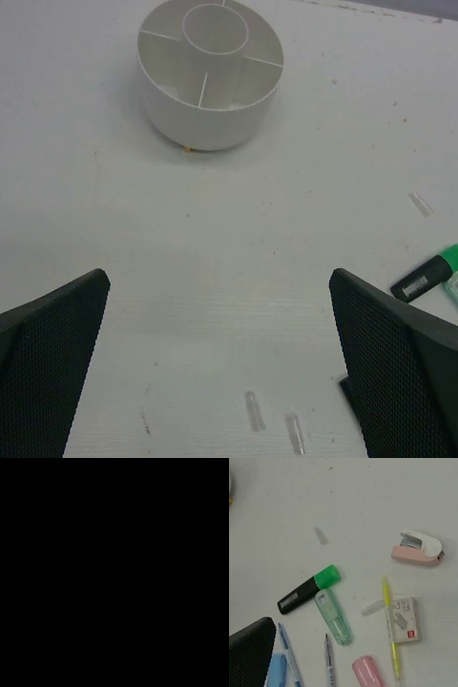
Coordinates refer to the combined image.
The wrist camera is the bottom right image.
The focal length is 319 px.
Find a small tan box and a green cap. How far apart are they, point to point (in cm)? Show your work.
Small tan box: at (408, 618), depth ≈ 38.7 cm
Green cap: at (327, 576), depth ≈ 44.9 cm
Difference in the image plane ≈ 11.8 cm
Depth difference = 44.9 − 38.7 = 6.2 cm
Distance = √(difference in the image plane² + depth difference²) = √(11.8² + 6.2²) = 13.3 cm
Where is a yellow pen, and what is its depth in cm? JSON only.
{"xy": [390, 629], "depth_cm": 40.1}
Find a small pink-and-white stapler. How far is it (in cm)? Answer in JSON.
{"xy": [419, 548], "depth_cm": 40.2}
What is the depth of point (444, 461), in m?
0.454
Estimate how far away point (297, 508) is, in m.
0.532
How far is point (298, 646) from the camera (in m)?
0.452
